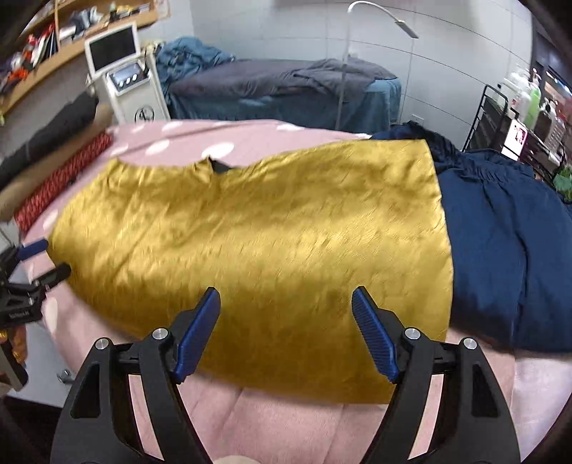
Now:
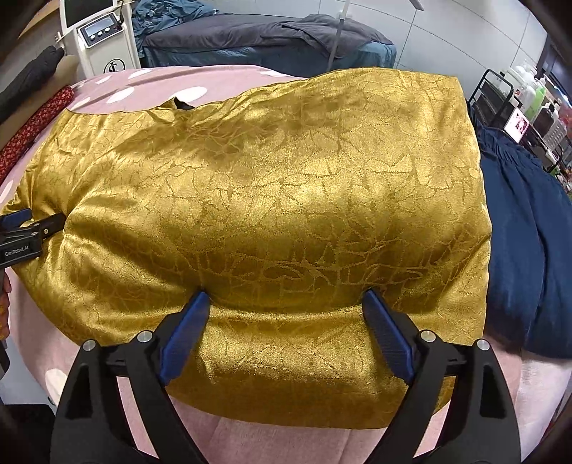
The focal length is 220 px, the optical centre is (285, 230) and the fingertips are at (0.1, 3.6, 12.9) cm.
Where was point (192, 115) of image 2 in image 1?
[223, 179]
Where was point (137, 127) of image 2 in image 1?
[182, 183]
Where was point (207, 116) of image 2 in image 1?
[235, 178]
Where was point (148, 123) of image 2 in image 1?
[190, 181]
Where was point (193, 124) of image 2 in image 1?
[225, 186]
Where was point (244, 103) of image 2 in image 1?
[263, 168]
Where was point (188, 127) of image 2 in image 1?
[221, 189]
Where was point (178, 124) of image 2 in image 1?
[213, 186]
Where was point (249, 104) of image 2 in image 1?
[266, 169]
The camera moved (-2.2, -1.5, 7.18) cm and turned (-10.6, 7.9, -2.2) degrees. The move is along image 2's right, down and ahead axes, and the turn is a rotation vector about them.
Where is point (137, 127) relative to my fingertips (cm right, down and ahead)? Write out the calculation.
Same point in image 1: (182, 183)
Lens distortion: too large to triangulate
Estimated depth ≈ 16.8 cm
Right of the camera ≈ -15.2 cm
Down from the camera ≈ -10.6 cm
From the fingertips = (right, down, depth) - fingertips = (-15.2, -10.6, 16.8) - (0.1, 3.6, 12.9) = (-15.3, -14.2, 3.9) cm
Would closing now pinch that exact spot? no
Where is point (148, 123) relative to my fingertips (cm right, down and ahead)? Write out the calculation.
Same point in image 1: (190, 181)
Lens distortion: too large to triangulate
Estimated depth ≈ 17.1 cm
Right of the camera ≈ -14.0 cm
Down from the camera ≈ -11.0 cm
From the fingertips = (right, down, depth) - fingertips = (-14.0, -11.0, 17.1) - (0.1, 3.6, 12.9) = (-14.1, -14.6, 4.2) cm
Would closing now pinch that exact spot? no
